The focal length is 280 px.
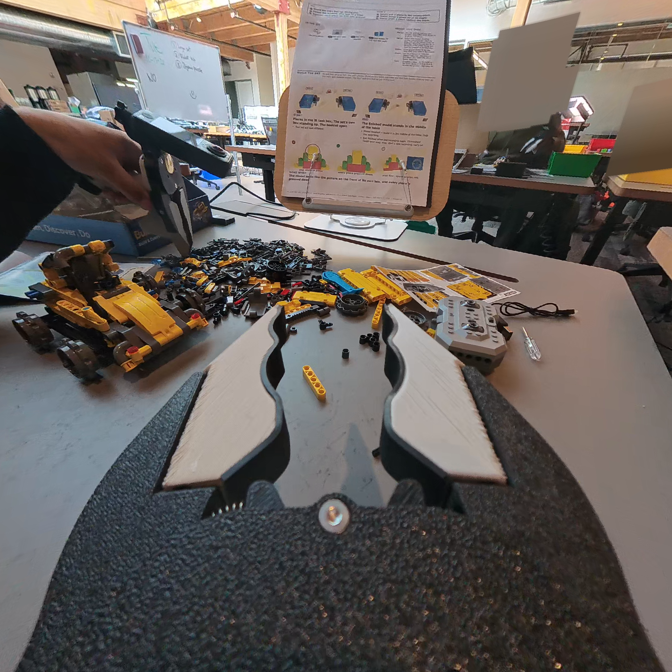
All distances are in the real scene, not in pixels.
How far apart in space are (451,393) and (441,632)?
54 millimetres

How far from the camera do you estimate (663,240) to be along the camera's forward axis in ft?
1.386

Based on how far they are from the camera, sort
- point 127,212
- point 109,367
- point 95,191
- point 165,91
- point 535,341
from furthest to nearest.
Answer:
point 165,91 → point 127,212 → point 95,191 → point 535,341 → point 109,367

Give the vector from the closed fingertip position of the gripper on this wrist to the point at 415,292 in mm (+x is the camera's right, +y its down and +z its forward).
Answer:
(111, -47, 237)

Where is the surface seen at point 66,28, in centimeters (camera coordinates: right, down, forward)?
(-452.8, -516.2, 473.3)

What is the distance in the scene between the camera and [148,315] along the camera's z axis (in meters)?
0.260

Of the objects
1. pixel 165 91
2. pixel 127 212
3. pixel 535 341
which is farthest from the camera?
pixel 165 91

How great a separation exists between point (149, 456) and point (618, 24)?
7434 mm

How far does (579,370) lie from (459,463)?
31.3 centimetres

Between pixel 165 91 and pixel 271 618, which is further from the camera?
pixel 165 91

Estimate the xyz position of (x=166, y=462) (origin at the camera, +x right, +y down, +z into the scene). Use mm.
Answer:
(-39, 29, 64)

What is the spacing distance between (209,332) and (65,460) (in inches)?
6.26

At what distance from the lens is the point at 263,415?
0.250 ft

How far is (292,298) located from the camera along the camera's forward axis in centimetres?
37.5

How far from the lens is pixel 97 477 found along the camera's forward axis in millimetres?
183

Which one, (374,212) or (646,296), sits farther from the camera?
(646,296)

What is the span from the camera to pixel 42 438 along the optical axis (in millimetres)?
204

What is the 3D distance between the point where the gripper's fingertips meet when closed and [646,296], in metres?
2.781

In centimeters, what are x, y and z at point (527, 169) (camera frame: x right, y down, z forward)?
(115.5, -100.1, 169.6)

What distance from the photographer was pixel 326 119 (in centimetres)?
53.8

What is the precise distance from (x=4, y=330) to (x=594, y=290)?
781 mm

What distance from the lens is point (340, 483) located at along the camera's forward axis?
18.6cm

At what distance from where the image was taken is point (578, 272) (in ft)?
1.638

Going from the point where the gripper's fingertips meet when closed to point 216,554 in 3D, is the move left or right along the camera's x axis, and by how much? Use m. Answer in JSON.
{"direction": "left", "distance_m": 0.019}

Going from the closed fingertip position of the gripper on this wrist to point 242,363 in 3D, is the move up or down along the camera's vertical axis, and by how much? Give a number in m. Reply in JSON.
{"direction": "down", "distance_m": 0.023}

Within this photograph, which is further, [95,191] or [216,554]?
[95,191]

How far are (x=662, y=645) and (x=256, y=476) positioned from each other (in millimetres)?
213
